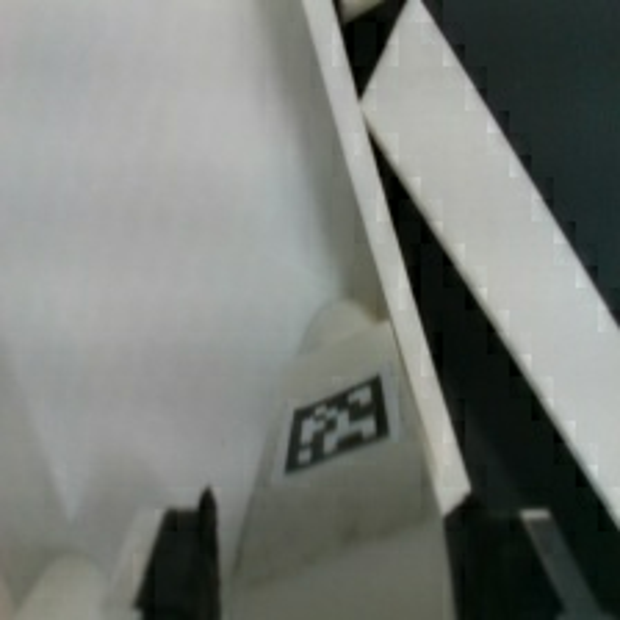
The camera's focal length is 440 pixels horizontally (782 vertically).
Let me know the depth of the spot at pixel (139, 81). about 0.144 meters
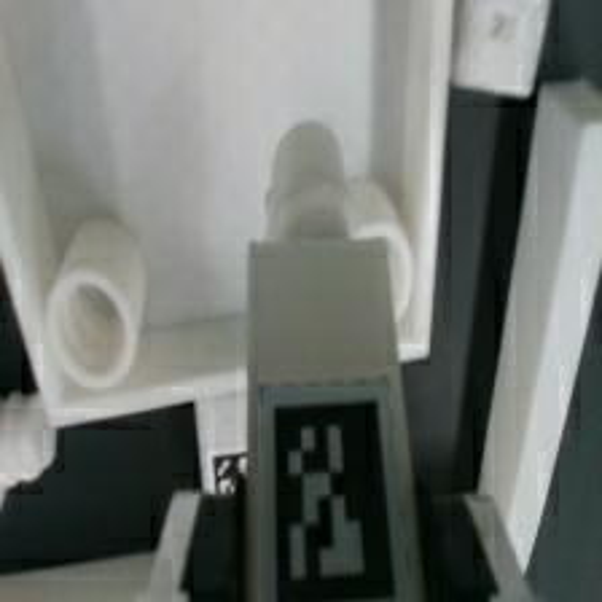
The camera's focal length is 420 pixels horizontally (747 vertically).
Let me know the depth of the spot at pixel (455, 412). about 0.242 meters
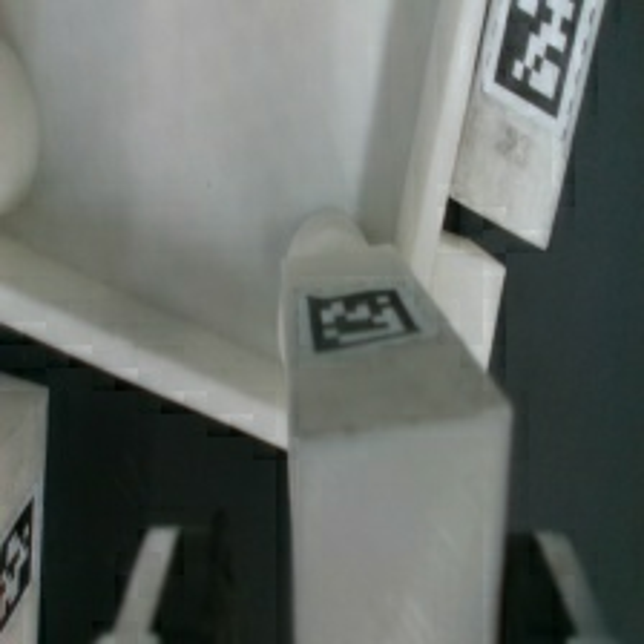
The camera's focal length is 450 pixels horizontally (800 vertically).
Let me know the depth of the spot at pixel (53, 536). about 0.172 meters
